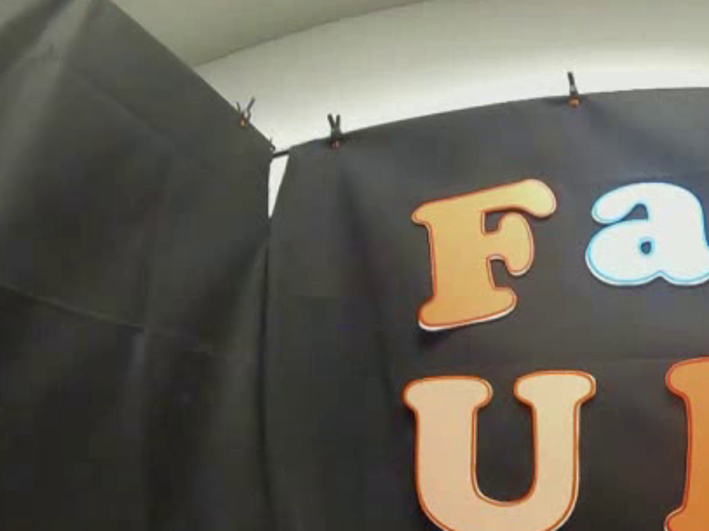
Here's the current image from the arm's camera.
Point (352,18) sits 2.598 m from the camera.
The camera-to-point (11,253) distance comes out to 0.619 m.
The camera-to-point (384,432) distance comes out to 0.910 m.
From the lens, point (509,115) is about 1.130 m away.
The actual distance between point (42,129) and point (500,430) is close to 0.881 m.
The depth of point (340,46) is 2.501 m.
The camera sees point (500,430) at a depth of 0.806 m.
